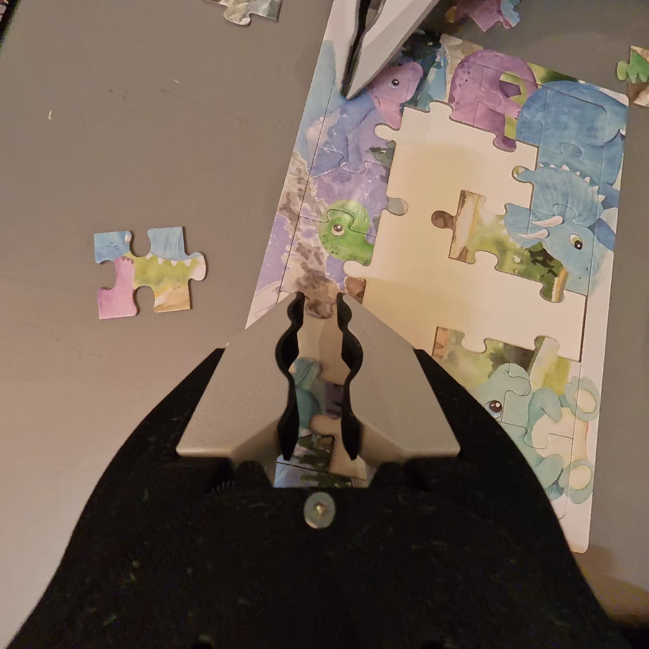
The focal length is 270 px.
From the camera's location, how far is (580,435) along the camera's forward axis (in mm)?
163

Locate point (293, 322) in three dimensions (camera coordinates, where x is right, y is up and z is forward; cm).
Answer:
(-1.2, 0.1, 10.9)

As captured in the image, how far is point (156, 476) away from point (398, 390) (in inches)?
2.48

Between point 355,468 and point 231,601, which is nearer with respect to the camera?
point 231,601

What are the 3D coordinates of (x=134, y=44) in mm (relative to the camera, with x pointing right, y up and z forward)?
(-112, 164, 160)

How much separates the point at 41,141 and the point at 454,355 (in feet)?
0.850

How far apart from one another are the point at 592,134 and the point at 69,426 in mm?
364

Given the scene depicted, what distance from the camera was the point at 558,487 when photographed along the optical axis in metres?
0.158

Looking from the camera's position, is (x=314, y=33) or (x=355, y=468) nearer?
(x=355, y=468)

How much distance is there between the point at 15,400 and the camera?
0.134 metres

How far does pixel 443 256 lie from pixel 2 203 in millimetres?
244

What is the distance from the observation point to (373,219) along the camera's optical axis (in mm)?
164

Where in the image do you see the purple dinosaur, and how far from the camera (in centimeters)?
(393,84), 17.5 centimeters

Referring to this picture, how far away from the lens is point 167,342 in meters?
0.144

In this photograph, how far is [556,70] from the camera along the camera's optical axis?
19.0 cm

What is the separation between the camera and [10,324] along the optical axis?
0.137 metres

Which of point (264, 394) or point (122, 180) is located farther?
point (122, 180)

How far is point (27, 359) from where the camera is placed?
0.447 ft
